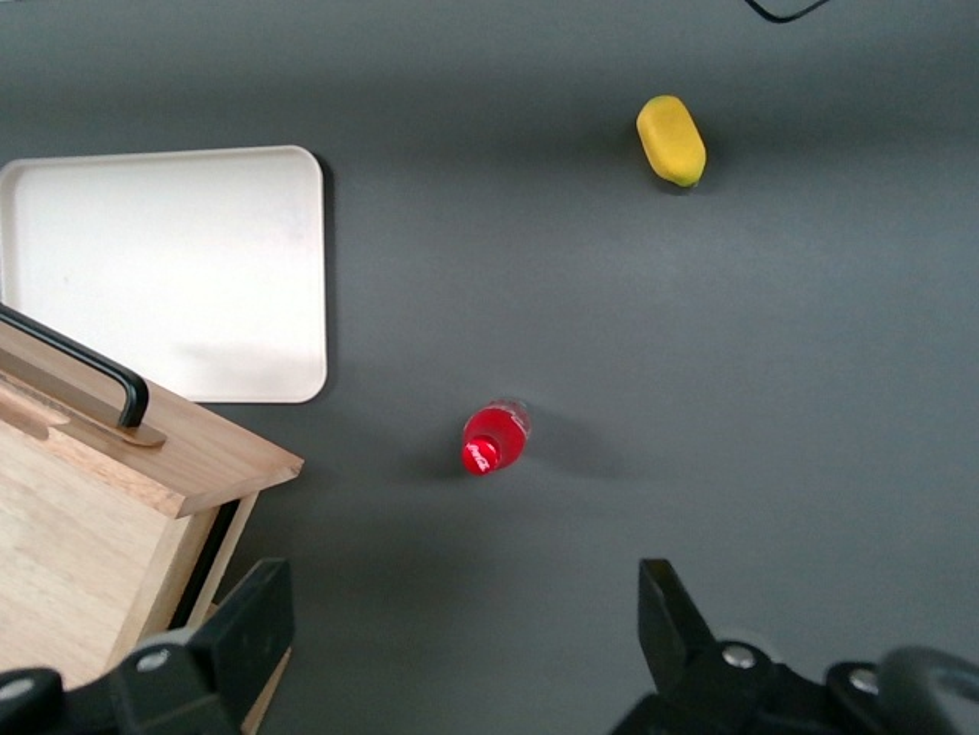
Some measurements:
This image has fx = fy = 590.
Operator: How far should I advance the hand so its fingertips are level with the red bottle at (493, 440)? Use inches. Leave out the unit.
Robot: 10.9
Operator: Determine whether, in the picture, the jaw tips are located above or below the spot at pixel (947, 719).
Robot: above
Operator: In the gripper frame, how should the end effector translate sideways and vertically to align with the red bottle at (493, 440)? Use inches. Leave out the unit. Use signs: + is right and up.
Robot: [0.2, -1.4]
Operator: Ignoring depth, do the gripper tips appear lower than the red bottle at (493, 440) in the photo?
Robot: yes
